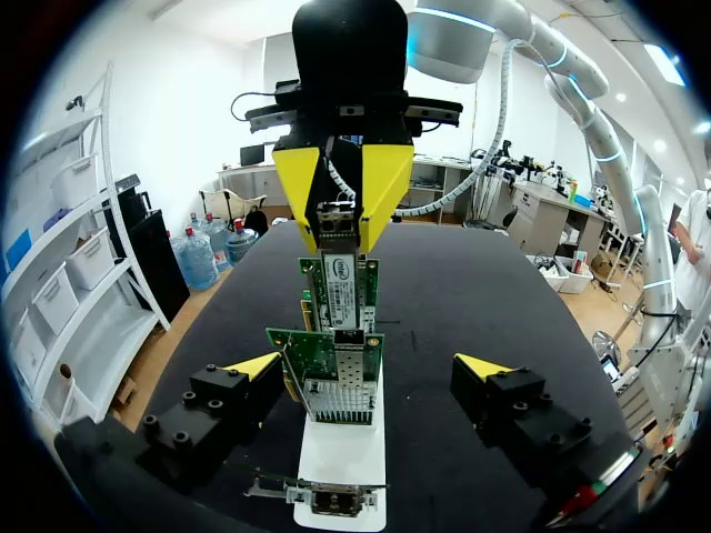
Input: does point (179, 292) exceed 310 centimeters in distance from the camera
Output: Nope.
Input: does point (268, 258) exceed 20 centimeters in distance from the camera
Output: Yep.
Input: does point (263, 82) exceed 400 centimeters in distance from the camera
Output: Nope.
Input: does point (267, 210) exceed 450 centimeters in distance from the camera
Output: Nope.
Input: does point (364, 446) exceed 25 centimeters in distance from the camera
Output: Nope.
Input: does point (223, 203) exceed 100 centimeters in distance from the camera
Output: Yep.
